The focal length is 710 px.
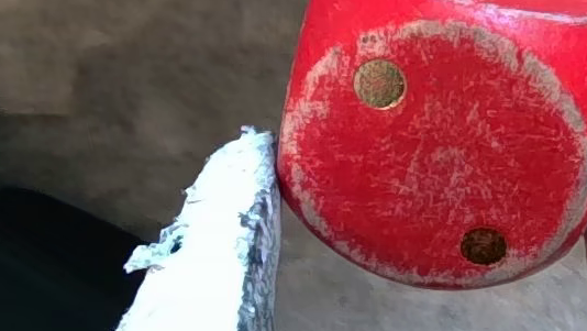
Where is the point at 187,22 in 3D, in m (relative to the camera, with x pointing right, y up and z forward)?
(-0.069, 0.094, 0.487)

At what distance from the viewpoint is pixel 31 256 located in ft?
1.196

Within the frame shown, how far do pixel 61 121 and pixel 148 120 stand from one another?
0.063 m

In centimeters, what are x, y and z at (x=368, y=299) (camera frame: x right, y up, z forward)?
(6.1, -10.9, 56.2)

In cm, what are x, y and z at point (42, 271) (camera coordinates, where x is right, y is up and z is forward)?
(-12.1, -5.2, 35.8)

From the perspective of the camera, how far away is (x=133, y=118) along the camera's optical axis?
0.520m

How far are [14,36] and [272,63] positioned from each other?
17.3 cm

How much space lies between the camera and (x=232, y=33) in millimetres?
486

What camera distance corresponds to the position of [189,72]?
0.501 m

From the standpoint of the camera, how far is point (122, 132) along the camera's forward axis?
1.726 ft

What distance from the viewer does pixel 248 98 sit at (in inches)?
19.88

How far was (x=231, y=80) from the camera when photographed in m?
0.501

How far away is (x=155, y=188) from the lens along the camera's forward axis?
542 mm

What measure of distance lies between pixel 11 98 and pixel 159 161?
10.9cm

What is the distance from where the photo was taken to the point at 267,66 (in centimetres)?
49.3
